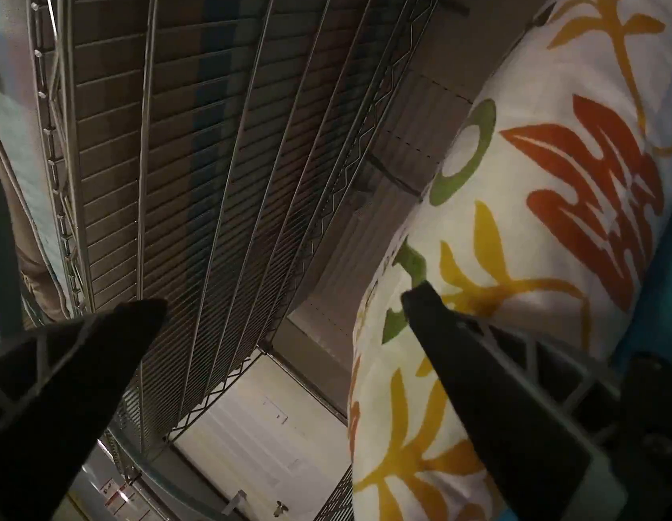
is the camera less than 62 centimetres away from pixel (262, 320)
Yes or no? no
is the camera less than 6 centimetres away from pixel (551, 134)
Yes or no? no
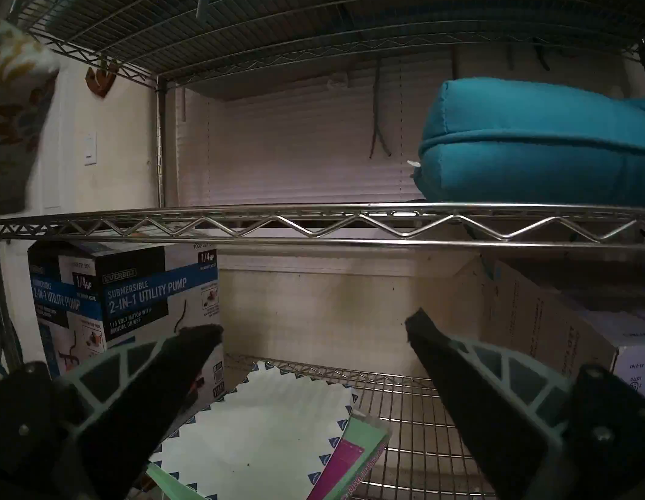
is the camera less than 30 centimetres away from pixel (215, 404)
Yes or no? no
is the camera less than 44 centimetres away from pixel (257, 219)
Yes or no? yes
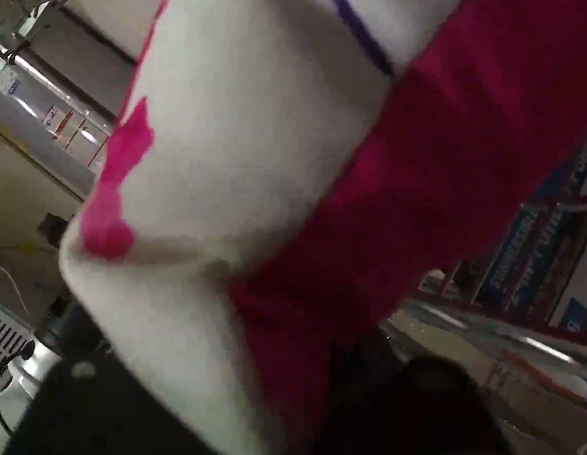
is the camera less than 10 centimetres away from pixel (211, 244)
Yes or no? yes
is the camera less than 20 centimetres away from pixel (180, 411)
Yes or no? yes
